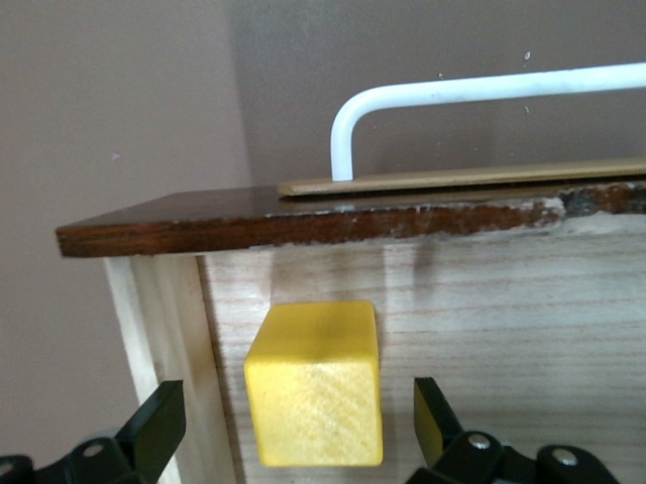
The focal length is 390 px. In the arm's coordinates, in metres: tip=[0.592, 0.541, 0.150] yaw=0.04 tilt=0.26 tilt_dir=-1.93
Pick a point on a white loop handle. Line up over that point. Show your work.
White loop handle: at (629, 76)
Going straight down, the gripper lands at: (299, 385)
Error right in the image: about 0.119 m
Error up in the image: about 0.120 m
Image right, in the arm's axes = (cos(yaw), sin(yaw)) = (cos(0.04), sin(0.04)) = (0.999, 0.040)
Image up, in the arm's axes = (-sin(yaw), cos(yaw)) = (-0.040, 0.999)
Move = error right * image right + error up * image up = 0.119 * (0.999, 0.040) + 0.120 * (-0.040, 0.999) = (0.114, 0.125) m
Goal = tip + move = (0.592, 0.541) + (0.114, 0.125) = (0.706, 0.666) m
Length of the move = sqrt(0.114^2 + 0.125^2) = 0.169 m
Lined up before the move (within 0.02 m)? 0.169 >= 0.02, so no
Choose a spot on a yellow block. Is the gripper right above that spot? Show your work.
Yellow block: at (313, 358)
Going straight down, the gripper lands at: (299, 385)
Error right in the image: about 0.008 m
Error up in the image: about 0.024 m
Image right, in the arm's axes = (cos(yaw), sin(yaw)) = (cos(0.04), sin(0.04)) = (0.999, 0.040)
Image up, in the arm's axes = (-sin(yaw), cos(yaw)) = (-0.040, 0.999)
Move = error right * image right + error up * image up = 0.008 * (0.999, 0.040) + 0.024 * (-0.040, 0.999) = (0.007, 0.024) m
Goal = tip + move = (0.592, 0.541) + (0.007, 0.024) = (0.599, 0.565) m
Length of the move = sqrt(0.007^2 + 0.024^2) = 0.025 m
Lined up (within 0.02 m)? 0.025 >= 0.02, so no
